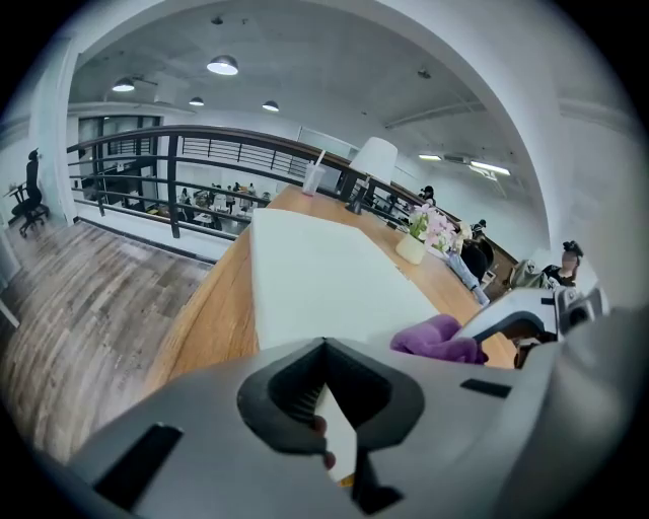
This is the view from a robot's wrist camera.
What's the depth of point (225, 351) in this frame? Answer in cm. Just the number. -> 12.5
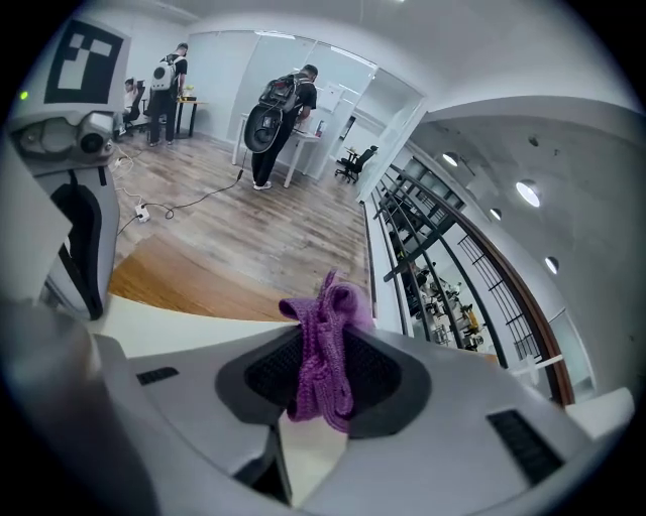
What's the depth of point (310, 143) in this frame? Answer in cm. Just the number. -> 235.2
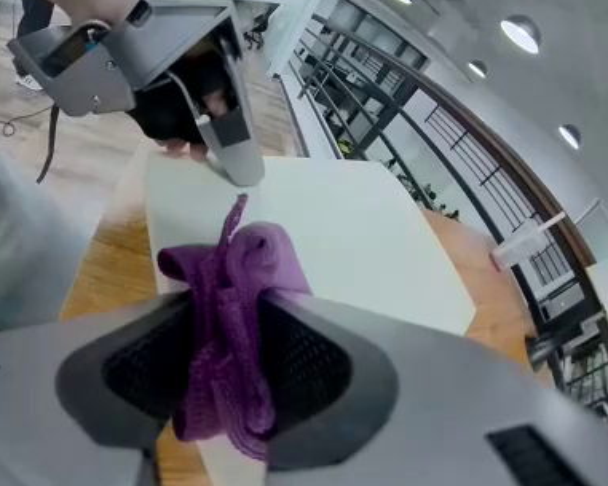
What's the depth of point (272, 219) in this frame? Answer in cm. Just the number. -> 18.6
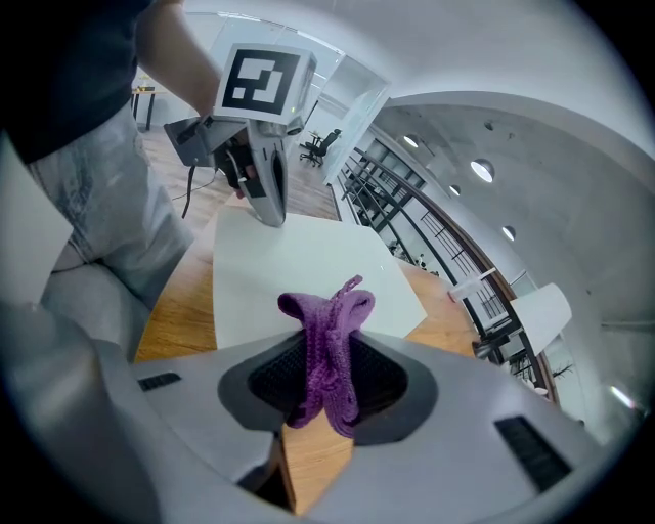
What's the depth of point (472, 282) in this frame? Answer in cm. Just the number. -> 48.5
